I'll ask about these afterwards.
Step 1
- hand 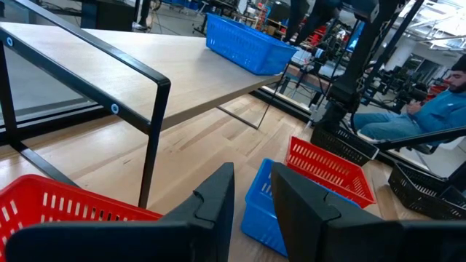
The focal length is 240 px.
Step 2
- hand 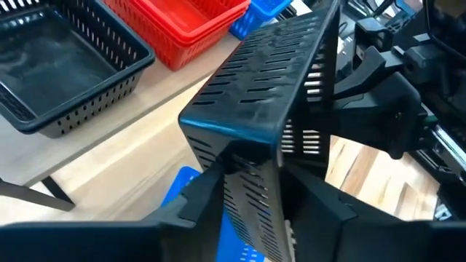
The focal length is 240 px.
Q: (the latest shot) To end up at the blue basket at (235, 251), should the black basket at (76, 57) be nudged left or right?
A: right
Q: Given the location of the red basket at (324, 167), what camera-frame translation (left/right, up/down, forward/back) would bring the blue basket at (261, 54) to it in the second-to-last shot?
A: right by 13.7 centimeters, down by 20.3 centimeters and forward by 7.7 centimeters
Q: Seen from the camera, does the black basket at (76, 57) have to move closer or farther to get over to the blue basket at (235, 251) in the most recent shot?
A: farther
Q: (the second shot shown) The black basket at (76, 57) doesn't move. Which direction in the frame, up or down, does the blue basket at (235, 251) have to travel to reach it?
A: up
